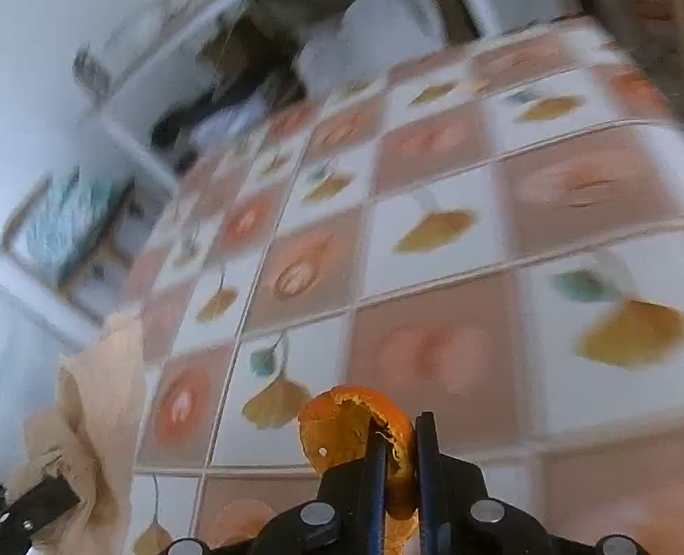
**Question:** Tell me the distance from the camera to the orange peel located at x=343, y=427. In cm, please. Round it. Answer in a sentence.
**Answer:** From the lens, the orange peel located at x=343, y=427 is about 12 centimeters away.

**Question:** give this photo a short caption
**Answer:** gripper picking up orange peel over a patterned table

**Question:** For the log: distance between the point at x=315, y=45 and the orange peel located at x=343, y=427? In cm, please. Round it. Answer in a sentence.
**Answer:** The estimated distance from the orange peel located at x=343, y=427 to the point at x=315, y=45 is 140 centimeters.

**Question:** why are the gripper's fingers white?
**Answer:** they're actually black, not white.

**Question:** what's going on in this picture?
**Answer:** a black gripper is holding a piece of orange peel over a table covered with a checkered, leaf-and-fruit patterned cloth, with a crumpled beige cloth or paper off to the left.

